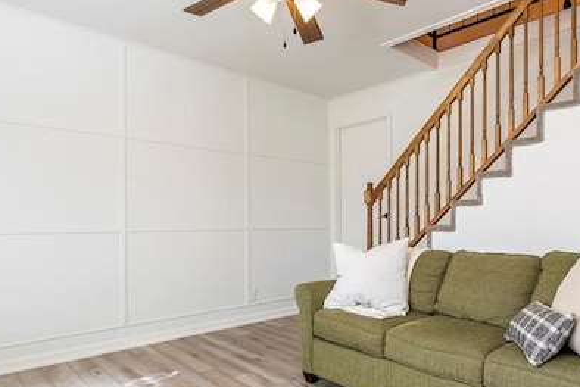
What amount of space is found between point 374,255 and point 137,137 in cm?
243

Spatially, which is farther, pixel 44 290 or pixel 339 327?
pixel 44 290

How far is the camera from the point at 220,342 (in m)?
3.79

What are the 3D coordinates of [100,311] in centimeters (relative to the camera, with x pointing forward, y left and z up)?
(369, 150, -97)

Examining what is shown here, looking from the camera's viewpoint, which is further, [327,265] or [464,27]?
[327,265]

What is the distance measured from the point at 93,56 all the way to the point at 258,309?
2758 millimetres

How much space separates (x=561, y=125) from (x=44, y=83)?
3726 millimetres

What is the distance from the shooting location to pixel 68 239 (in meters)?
3.61

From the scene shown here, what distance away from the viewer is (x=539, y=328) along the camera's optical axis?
63.6 inches

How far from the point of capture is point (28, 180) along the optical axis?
3.48m

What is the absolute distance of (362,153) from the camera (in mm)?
5097

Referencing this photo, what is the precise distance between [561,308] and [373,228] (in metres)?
2.72

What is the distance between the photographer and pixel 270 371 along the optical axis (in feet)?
9.69

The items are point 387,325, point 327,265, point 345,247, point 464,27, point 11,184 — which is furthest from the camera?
point 327,265

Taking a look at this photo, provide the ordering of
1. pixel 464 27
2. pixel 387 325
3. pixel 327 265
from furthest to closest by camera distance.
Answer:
1. pixel 327 265
2. pixel 464 27
3. pixel 387 325

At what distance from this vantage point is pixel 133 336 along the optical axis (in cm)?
382

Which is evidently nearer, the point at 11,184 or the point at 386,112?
the point at 11,184

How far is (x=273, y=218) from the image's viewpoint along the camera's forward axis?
4.80 m

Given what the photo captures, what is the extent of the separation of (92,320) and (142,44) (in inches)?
92.8

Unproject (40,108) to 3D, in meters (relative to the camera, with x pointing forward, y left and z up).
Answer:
(3.57, 1.82, 0.62)

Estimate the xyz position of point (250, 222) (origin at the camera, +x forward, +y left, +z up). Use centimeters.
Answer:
(463, 38, -33)

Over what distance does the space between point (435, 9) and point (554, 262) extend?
6.74 feet

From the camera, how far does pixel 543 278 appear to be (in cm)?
202
